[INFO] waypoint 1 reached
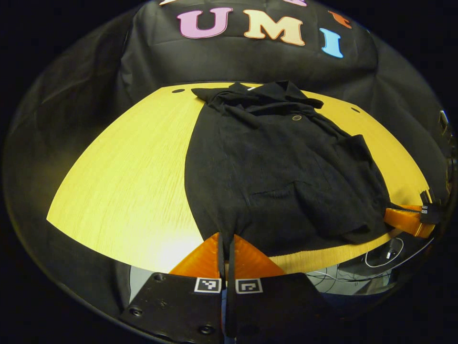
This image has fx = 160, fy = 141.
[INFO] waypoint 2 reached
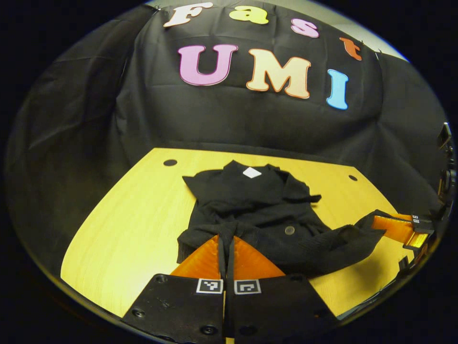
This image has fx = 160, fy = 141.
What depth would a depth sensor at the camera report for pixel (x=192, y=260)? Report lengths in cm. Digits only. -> 8.8
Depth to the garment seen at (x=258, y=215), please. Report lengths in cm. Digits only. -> 28.2
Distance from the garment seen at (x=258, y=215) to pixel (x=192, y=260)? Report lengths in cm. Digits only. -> 21.3
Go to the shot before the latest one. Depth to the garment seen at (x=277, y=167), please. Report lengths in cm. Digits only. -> 19.4
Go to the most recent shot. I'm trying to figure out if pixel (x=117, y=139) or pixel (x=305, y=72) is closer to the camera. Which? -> pixel (x=305, y=72)
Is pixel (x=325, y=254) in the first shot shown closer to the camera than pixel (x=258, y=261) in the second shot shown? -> nope
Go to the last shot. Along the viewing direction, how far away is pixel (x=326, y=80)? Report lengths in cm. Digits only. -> 56.6
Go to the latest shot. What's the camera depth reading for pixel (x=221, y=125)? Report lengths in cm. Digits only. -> 75.2
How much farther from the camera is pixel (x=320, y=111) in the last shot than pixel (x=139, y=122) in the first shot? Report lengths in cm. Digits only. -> 36.6
